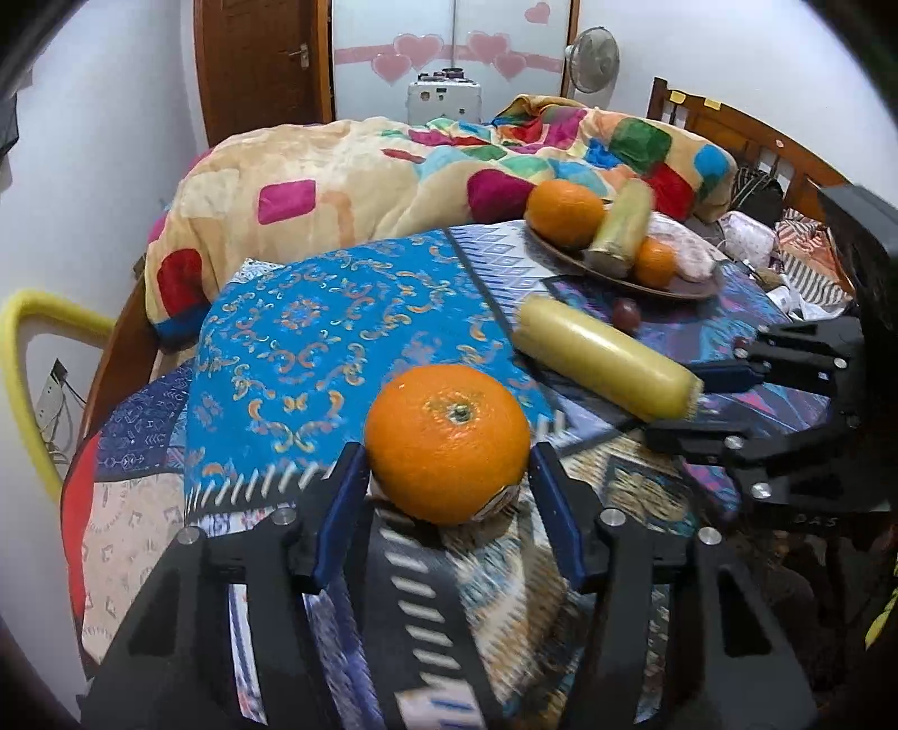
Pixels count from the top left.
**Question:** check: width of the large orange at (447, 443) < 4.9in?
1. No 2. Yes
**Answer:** 2. Yes

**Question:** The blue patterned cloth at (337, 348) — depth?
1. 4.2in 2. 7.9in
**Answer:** 2. 7.9in

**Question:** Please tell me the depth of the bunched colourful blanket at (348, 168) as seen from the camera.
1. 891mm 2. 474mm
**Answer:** 2. 474mm

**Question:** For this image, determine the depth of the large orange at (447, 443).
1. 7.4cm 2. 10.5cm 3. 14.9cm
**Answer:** 2. 10.5cm

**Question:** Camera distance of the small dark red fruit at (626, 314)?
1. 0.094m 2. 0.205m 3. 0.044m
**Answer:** 2. 0.205m

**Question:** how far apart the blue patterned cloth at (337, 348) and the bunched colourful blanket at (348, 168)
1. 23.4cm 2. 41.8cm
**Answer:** 2. 41.8cm

